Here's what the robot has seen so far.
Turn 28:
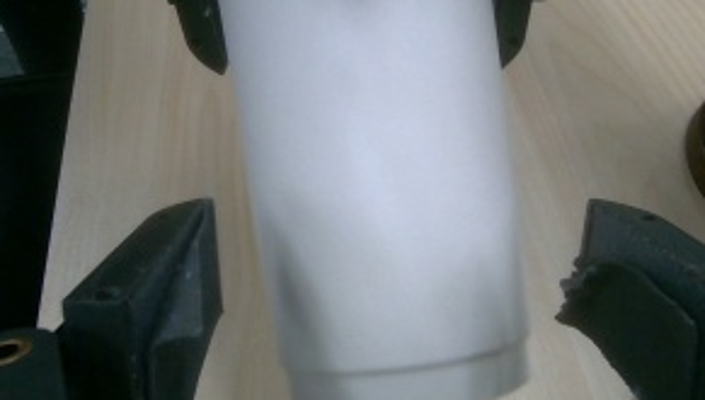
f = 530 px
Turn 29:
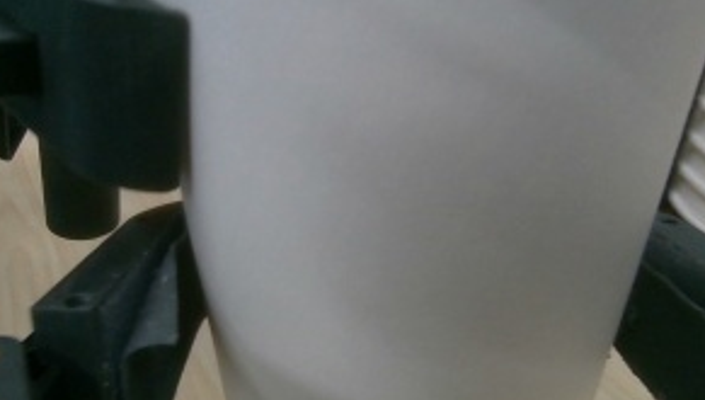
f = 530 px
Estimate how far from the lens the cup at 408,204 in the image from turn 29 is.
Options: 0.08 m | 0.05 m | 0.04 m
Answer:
0.05 m
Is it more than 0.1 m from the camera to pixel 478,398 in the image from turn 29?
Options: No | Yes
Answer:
No
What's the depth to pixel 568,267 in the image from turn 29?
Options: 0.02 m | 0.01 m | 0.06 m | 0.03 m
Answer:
0.06 m
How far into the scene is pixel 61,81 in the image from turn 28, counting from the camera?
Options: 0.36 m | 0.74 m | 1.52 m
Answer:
0.36 m
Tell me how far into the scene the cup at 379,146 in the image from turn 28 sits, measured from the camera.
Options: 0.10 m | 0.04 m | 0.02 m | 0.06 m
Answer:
0.10 m
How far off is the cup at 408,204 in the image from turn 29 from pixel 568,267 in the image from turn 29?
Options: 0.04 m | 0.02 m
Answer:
0.02 m
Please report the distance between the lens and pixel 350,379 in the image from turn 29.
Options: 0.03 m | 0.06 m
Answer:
0.06 m
